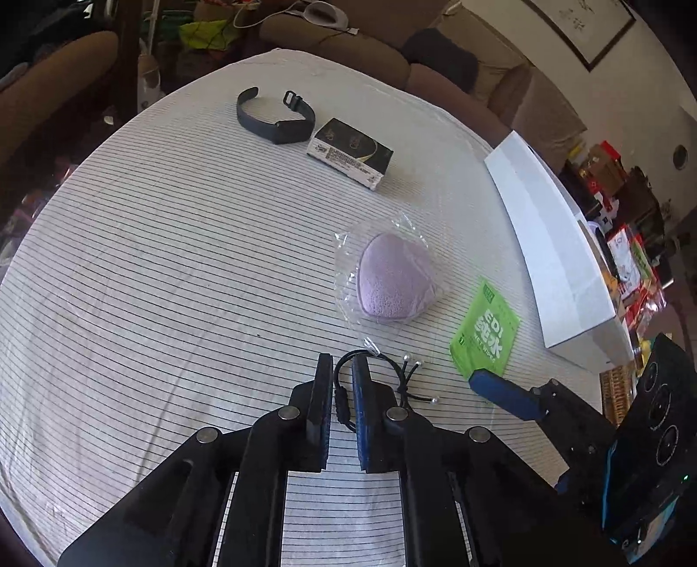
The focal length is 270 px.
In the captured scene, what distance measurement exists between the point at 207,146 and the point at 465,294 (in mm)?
268

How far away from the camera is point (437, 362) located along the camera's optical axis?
0.604 ft

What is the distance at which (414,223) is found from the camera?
246 mm

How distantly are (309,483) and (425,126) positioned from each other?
52.2 centimetres

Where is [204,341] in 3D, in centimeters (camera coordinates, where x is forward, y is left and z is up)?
(12.8, 7.4, -2.7)

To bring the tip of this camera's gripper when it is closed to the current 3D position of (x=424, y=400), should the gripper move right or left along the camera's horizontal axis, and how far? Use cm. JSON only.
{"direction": "right", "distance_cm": 5.6}

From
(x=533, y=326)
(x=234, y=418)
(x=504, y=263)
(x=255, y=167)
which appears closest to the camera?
(x=234, y=418)

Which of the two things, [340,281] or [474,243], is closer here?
[340,281]

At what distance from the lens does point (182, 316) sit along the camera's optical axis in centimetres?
12.8

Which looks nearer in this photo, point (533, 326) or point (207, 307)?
point (207, 307)

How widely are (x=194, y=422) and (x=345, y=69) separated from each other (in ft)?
1.988

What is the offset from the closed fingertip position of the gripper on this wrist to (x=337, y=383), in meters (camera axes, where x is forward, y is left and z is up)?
(0.017, 0.002, -0.019)

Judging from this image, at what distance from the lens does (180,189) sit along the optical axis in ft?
0.521

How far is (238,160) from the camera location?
0.192 metres

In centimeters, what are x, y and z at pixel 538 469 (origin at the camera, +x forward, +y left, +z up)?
(18.1, -21.1, -19.3)

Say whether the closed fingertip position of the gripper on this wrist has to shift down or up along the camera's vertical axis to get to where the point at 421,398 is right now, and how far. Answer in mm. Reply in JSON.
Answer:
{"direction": "down", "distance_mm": 38}

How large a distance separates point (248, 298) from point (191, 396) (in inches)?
2.55

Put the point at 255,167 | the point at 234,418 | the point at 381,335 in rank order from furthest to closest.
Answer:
the point at 255,167 → the point at 381,335 → the point at 234,418

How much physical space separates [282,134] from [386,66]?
2.879ft

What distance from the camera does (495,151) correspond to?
42.0 cm

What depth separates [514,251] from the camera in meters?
0.329

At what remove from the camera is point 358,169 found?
223mm

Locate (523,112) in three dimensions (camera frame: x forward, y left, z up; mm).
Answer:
(1047, -1063, 1039)

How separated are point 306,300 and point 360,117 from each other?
0.289m

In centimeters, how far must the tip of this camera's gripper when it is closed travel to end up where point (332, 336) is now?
3.1

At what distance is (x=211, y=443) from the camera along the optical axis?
5.7 cm

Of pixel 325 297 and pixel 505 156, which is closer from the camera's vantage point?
pixel 325 297
